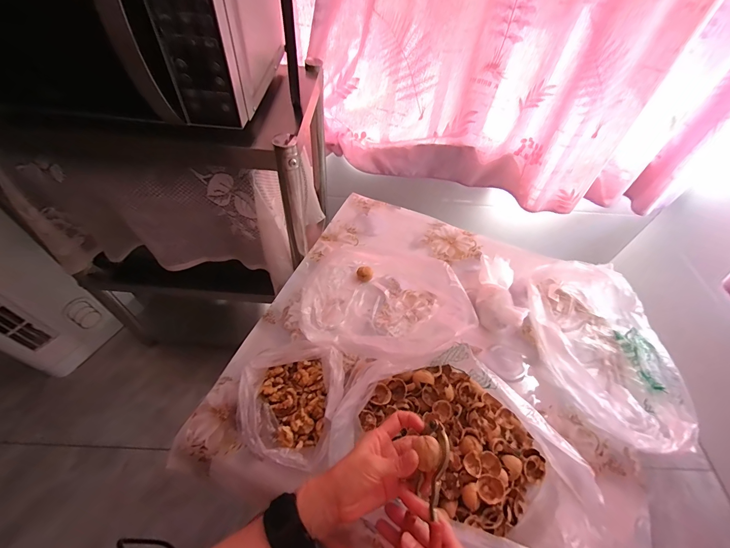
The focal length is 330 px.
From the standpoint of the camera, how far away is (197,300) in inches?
44.17

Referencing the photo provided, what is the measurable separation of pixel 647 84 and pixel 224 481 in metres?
1.199

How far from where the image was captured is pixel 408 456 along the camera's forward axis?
355 millimetres

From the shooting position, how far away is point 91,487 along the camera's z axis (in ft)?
2.851

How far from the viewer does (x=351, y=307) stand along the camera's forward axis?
0.618 m

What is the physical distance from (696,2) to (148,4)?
983 mm

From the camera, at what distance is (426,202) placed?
1424 millimetres

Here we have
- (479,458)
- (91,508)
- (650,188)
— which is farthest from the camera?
(650,188)

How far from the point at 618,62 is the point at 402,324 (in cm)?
75.7

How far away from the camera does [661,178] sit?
990mm

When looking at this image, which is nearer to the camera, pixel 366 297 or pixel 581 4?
pixel 366 297

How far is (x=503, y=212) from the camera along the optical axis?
145.0cm

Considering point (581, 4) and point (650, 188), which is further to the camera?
point (650, 188)

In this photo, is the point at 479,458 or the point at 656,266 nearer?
the point at 479,458

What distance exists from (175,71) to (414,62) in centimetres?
56.9

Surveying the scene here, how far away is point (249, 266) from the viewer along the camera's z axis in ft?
2.316

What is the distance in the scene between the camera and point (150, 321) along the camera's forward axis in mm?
1067

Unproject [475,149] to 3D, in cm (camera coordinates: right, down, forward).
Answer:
(34.3, -38.8, 101.6)

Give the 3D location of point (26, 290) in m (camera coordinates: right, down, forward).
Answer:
(-0.911, 0.043, 0.880)

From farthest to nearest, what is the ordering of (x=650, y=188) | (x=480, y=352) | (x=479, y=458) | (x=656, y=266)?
(x=656, y=266) > (x=650, y=188) > (x=480, y=352) > (x=479, y=458)

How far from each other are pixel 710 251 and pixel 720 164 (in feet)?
0.955

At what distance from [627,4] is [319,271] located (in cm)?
82.7

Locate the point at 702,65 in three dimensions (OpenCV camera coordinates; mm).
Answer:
(798, -493, 771)
